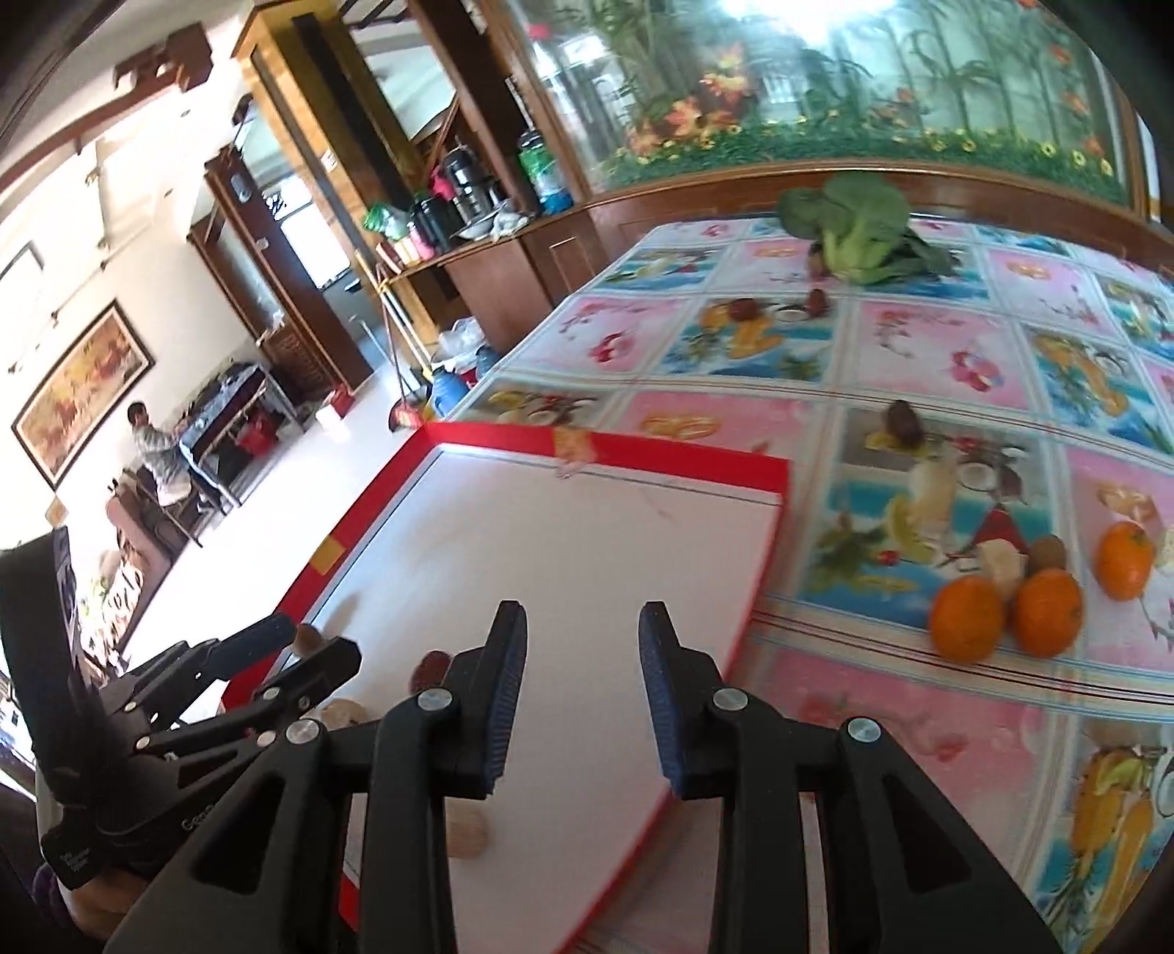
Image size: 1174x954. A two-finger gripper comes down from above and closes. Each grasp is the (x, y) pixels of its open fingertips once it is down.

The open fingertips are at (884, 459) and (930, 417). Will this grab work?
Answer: Yes

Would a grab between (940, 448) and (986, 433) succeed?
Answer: No

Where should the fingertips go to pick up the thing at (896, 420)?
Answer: [[875, 441], [927, 423]]

